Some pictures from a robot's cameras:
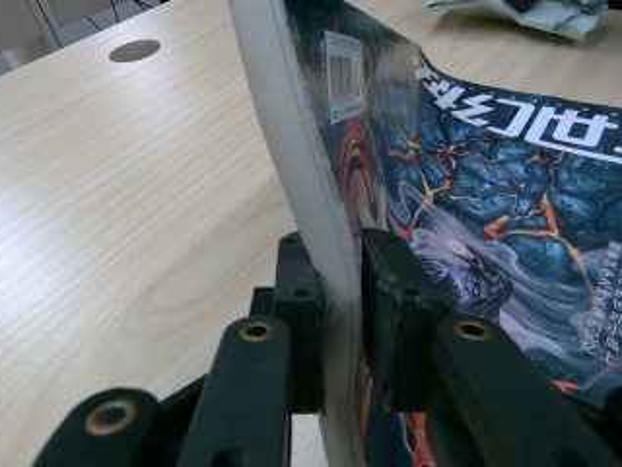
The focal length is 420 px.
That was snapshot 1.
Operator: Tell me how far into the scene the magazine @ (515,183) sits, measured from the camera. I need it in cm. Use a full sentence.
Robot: In camera coordinates, the magazine @ (515,183) has a depth of 20.7 cm.
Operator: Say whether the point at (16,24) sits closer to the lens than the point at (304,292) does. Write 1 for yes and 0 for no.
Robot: 0
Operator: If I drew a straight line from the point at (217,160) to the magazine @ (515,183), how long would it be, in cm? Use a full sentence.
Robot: As the crow flies, the point at (217,160) to the magazine @ (515,183) is 17.3 cm.
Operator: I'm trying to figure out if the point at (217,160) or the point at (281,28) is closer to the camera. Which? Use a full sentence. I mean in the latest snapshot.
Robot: The nearer to the camera, of the point at (217,160) and the point at (281,28), is the point at (281,28).
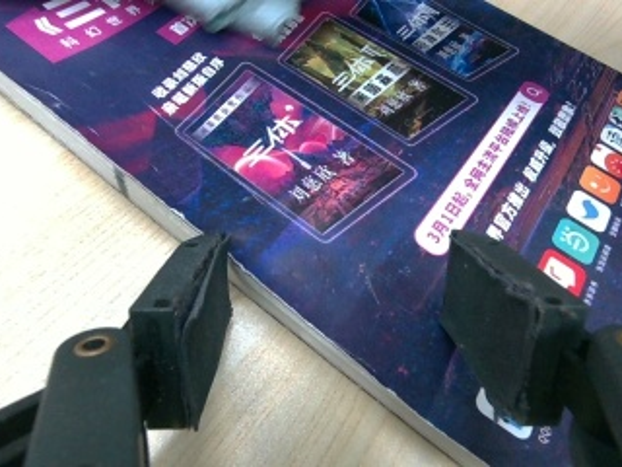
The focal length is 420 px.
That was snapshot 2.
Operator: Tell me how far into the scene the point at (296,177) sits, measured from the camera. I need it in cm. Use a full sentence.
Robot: The distance from the camera to the point at (296,177) comes out to 18.6 cm.
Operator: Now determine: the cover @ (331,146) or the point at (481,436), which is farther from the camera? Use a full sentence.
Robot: Comparing the point at (481,436) and the cover @ (331,146), the more distant object is the cover @ (331,146).
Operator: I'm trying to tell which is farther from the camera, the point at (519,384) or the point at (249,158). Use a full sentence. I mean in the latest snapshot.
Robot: For the point at (519,384) versus the point at (249,158), the deeper object is the point at (249,158).
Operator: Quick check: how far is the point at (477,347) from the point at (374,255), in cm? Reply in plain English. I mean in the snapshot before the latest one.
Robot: Straight-line distance, the point at (477,347) to the point at (374,255): 3.1 cm.
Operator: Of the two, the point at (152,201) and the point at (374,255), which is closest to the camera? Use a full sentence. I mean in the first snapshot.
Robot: The point at (152,201) and the point at (374,255) differ in depth, and the closer of them is the point at (374,255).
